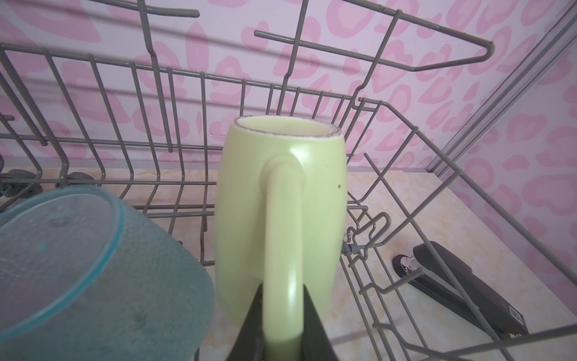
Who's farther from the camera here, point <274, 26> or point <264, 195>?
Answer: Given point <274, 26> and point <264, 195>, the farther one from the lens is point <274, 26>.
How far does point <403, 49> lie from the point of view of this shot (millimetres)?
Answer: Looking through the camera, point <403, 49> is about 324 mm away.
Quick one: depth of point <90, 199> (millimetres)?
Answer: From the look of it, point <90, 199> is 95 mm from the camera.
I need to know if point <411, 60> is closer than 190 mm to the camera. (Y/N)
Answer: N
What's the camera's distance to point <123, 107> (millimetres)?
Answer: The depth of point <123, 107> is 278 mm.
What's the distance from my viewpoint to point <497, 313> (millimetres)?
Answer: The range from the camera to point <497, 313> is 245 mm.
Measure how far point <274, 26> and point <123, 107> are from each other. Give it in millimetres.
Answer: As the crow flies, point <274, 26> to point <123, 107> is 229 mm.
